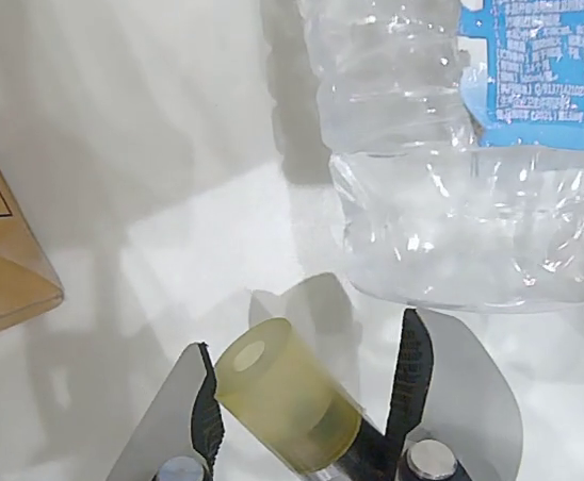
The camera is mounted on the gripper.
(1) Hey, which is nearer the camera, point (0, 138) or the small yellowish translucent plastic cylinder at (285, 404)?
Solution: The small yellowish translucent plastic cylinder at (285, 404) sits closer.
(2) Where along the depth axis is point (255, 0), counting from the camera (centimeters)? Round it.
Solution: Depth: 16 centimeters.
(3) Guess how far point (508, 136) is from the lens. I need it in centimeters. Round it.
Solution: It's 10 centimeters away.
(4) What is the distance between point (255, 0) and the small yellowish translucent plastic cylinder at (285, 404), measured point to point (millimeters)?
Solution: Around 114 millimeters, point to point.
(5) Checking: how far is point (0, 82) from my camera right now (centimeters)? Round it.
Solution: The camera is 17 centimeters from point (0, 82).
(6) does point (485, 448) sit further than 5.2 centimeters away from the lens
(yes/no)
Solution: Yes
